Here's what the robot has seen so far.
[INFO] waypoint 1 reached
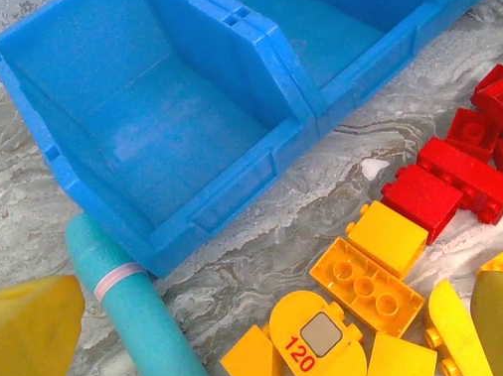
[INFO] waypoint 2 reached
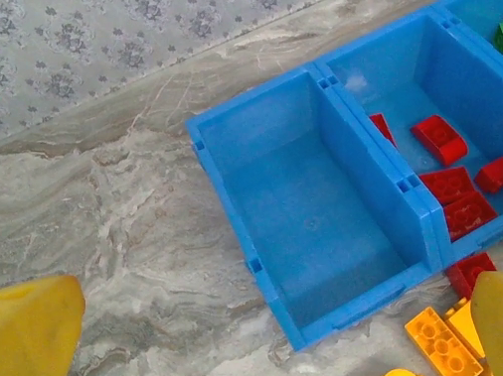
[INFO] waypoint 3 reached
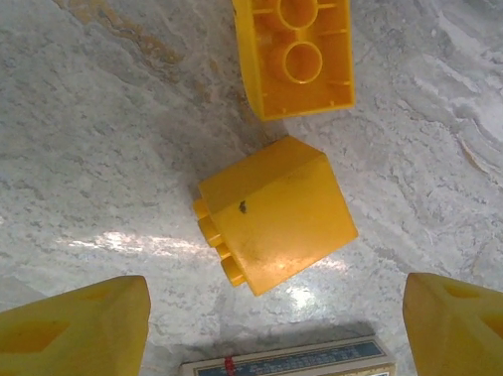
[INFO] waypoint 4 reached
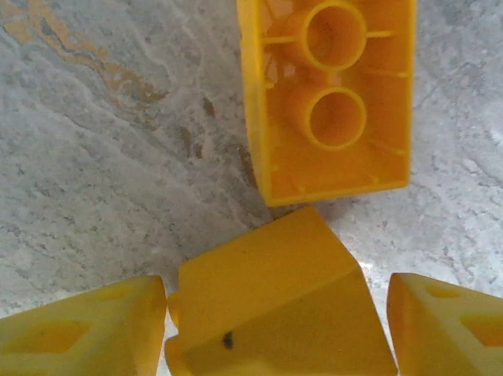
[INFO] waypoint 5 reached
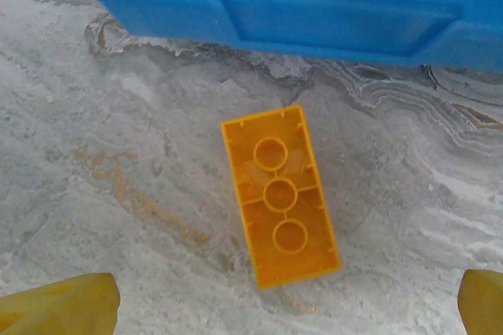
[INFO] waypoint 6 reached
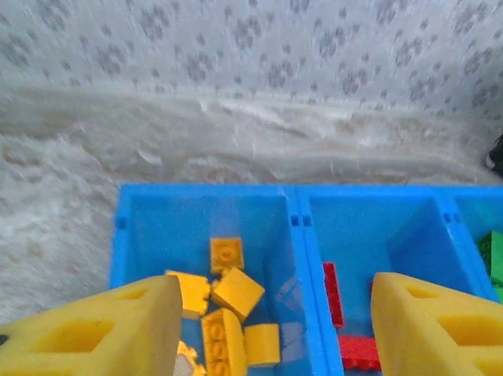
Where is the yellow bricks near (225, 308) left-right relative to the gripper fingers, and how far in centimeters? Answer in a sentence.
In the left-right direction, the yellow bricks near (225, 308) are displaced from the claw by 4.6 cm left.

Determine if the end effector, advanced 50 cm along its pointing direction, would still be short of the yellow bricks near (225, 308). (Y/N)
N.

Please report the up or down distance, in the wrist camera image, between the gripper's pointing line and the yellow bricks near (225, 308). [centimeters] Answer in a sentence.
The up/down offset of the yellow bricks near (225, 308) from the tool axis, in the end effector's frame, is 22.5 cm down.

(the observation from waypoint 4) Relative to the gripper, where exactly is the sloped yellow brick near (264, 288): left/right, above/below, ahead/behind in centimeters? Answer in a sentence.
The hand-frame displacement from the fingertips to the sloped yellow brick near (264, 288) is 0.2 cm left, 1.2 cm up and 0.9 cm back.

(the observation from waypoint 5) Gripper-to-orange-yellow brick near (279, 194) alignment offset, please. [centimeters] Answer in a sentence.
To line the gripper up with the orange-yellow brick near (279, 194), it should move 0.3 cm left and 0.5 cm up.

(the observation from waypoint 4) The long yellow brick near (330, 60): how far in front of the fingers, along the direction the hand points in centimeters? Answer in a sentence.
Measured along the approach axis, the fingertips are short of the long yellow brick near (330, 60) by 0.8 cm.

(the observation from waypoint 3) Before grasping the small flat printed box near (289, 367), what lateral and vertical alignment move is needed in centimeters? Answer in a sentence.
Lining the jaws up with the small flat printed box near (289, 367) requires a translation of 0.7 cm right and 7.4 cm down.

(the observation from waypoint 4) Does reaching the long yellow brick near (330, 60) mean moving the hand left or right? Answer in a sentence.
With the gripper as reference, the long yellow brick near (330, 60) sits to the right.

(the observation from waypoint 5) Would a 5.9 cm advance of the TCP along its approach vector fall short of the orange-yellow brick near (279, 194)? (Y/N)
N.

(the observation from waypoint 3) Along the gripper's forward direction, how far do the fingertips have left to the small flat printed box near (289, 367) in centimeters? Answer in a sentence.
The remaining forward travel before the fingers are even with the small flat printed box near (289, 367) is 3.4 cm.

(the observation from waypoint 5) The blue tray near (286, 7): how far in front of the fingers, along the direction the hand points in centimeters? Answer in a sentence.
Counting only the direction the gripper points, the blue tray near (286, 7) is ahead of the jaw tips by 4.7 cm.

